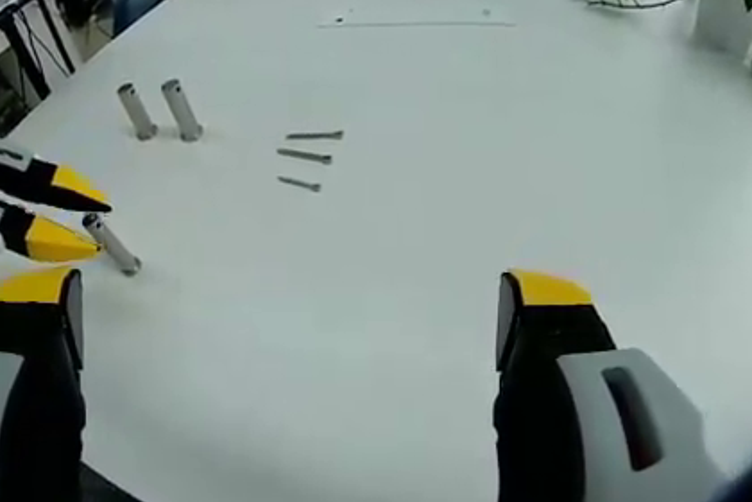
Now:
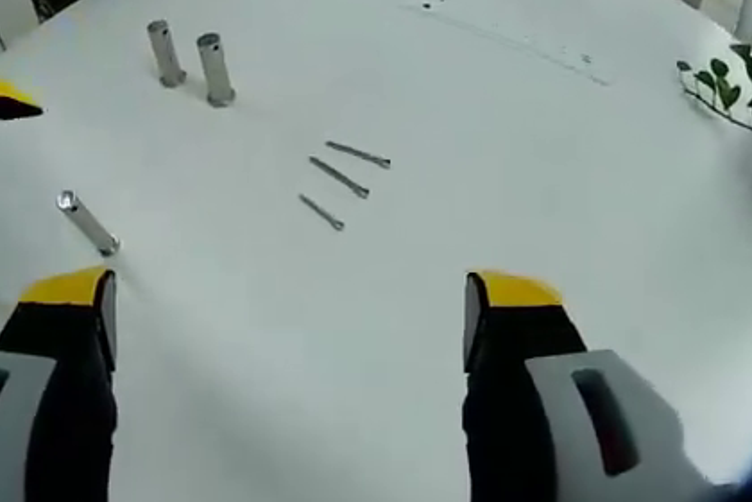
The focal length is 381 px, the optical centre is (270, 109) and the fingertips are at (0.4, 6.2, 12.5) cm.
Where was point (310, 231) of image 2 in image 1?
[291, 200]
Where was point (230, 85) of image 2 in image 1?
[196, 122]
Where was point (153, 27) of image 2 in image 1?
[122, 90]
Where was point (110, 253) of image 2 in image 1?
[133, 272]
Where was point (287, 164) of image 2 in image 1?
[260, 161]
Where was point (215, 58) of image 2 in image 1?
[180, 99]
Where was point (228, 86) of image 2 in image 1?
[195, 123]
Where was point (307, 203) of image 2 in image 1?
[284, 181]
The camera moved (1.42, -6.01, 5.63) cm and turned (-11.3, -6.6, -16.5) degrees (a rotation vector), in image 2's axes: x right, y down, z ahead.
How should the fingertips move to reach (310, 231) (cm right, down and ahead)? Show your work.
Match in image 1: (291, 200)
Lens distortion: small
With the camera's turn undone = (291, 200) rotated by (11.3, 6.6, 16.5) degrees = (318, 133)
Disparity in y = 133 - 231 = -98 px
Pixels from centre = 133 - 109 = 24 px
Depth = (focal length * move down - pixels from centre * move ahead) / disparity = (381 * (-6.01) - 24 * 5.63) / (-98) = (-2289.81 - 135.12) / (-98) = -2424.93 / (-98) = 24.7 cm
Right of the camera: about 2.7 cm
Down from the camera: about 8.2 cm
From the fingertips = (right, down, depth) - fingertips = (2.7, 8.2, 24.7) - (0.4, 6.2, 12.5) = (2.3, 2.0, 12.2) cm
Between the fingers? no
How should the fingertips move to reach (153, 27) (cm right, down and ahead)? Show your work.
Match in image 1: (122, 90)
Lens distortion: small
With the camera's turn undone = (122, 90) rotated by (11.3, 6.6, 16.5) degrees = (188, -20)
Disparity in y = -20 - 27 = -47 px
Pixels from centre = -20 - 109 = -129 px
Depth = (focal length * move down - pixels from centre * move ahead) / disparity = (381 * (-6.01) - (-129) * 5.63) / (-47) = (-2289.81 - (-726.27)) / (-47) = -1563.54 / (-47) = 33.3 cm
Right of the camera: about -10.8 cm
Down from the camera: about -7.5 cm
From the fingertips = (right, down, depth) - fingertips = (-10.8, -7.5, 33.3) - (0.4, 6.2, 12.5) = (-11.2, -13.7, 20.8) cm
Between the fingers? no
